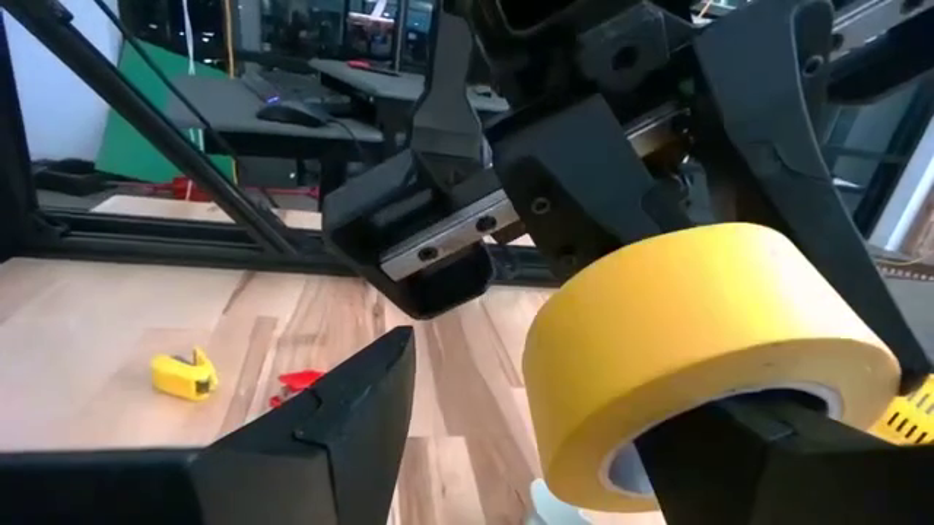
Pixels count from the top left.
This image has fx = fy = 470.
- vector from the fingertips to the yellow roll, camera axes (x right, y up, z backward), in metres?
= (0.021, 0.010, 0.042)
